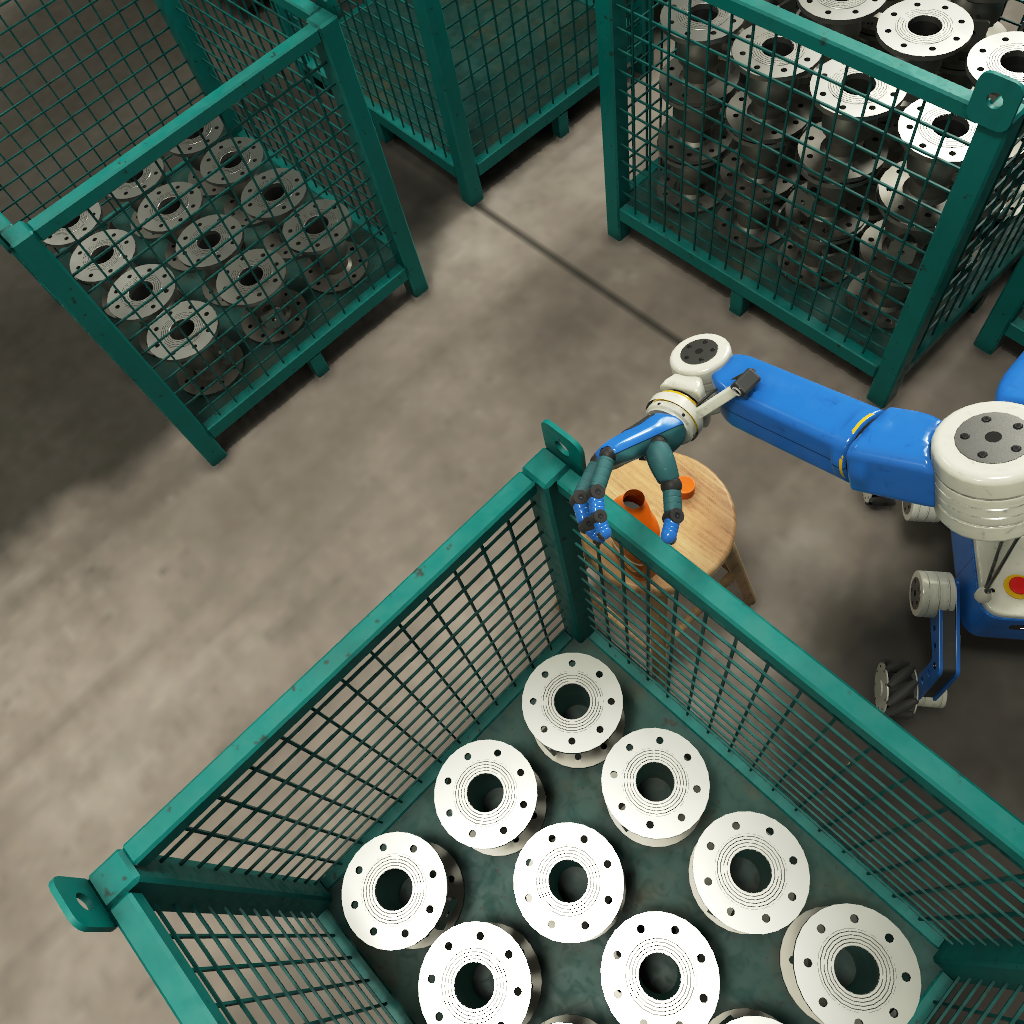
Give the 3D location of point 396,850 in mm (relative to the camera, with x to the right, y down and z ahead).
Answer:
(-207, 605, 1499)

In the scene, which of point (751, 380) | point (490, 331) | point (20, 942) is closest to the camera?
point (751, 380)

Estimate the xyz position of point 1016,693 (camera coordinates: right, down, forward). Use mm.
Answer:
(1049, 377, 1744)

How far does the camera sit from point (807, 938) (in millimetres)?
1349

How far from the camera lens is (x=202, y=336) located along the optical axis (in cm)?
211.9

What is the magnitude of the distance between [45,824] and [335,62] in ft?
5.96

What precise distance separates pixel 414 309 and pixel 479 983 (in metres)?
1.73

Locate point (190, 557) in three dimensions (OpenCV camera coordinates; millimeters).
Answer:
(-834, 118, 2177)

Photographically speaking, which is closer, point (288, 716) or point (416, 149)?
point (288, 716)

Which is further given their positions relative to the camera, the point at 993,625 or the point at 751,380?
the point at 993,625

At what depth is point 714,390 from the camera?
0.91 m

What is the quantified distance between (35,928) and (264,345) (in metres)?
1.48

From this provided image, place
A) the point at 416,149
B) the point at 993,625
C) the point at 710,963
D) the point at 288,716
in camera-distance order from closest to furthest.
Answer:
the point at 288,716
the point at 710,963
the point at 993,625
the point at 416,149

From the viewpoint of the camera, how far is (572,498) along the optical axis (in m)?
0.87

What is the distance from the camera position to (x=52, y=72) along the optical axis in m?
3.24

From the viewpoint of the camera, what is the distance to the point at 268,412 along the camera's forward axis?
235.2 cm

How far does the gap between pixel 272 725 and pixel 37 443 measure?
5.849 feet

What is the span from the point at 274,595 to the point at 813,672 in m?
1.45

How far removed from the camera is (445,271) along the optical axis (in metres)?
2.49

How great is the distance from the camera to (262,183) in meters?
2.34

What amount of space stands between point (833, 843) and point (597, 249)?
1.68 meters

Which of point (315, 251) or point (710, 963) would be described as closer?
point (710, 963)

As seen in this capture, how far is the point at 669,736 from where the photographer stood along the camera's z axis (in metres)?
1.52
